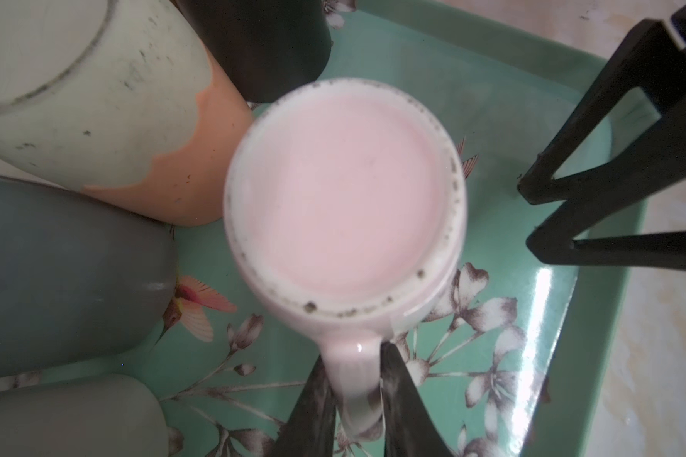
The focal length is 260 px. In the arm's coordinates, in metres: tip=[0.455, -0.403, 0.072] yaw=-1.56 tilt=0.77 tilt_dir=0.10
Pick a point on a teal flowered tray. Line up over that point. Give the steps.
Teal flowered tray: pixel (502, 94)
Spot straight below the gripper: (355, 362)
Offset right in the picture ≈ 0.097 m
Offset up in the picture ≈ 0.145 m
Picture right, in the arm's axes = (cos(yaw), sin(yaw)) = (cos(-1.56), sin(-1.56)) = (0.011, -1.000)
Picture up, in the arm's axes = (-sin(yaw), cos(yaw)) = (1.000, 0.011)
Move = offset right × picture right + offset up × picture up = 0.097 × (0.011, -1.000) + 0.145 × (1.000, 0.011) = (0.146, -0.095) m
Goal = tip + move = (0.455, -0.403) + (0.146, -0.095) = (0.601, -0.498) m
Length of the move = √(0.146² + (-0.095)²) = 0.174 m
Lined up to begin with (within 0.02 m)? 0.174 ≥ 0.02, so no
